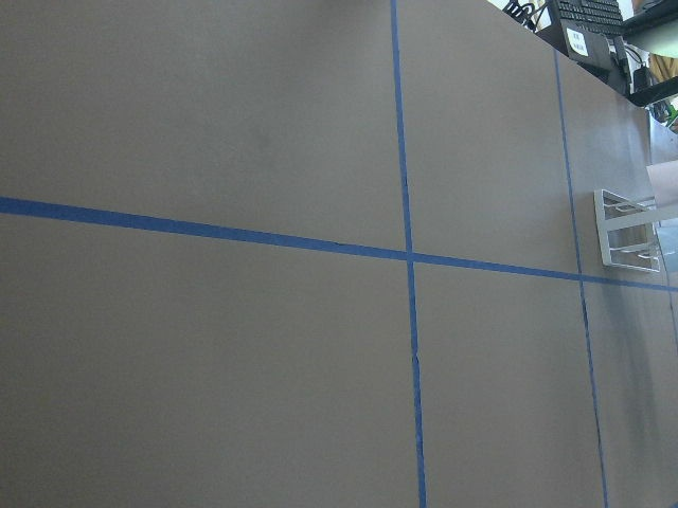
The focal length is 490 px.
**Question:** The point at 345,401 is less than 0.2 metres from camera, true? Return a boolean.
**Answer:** false

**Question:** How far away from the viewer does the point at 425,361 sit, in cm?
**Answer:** I'd estimate 51.5 centimetres.

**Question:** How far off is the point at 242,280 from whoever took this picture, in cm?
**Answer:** That's 39.4 centimetres.

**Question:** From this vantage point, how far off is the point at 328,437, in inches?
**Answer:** The depth is 16.7 inches.

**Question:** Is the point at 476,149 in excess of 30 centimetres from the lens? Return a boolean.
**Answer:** true

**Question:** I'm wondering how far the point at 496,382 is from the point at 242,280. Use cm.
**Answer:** I'd say 35.5 centimetres.

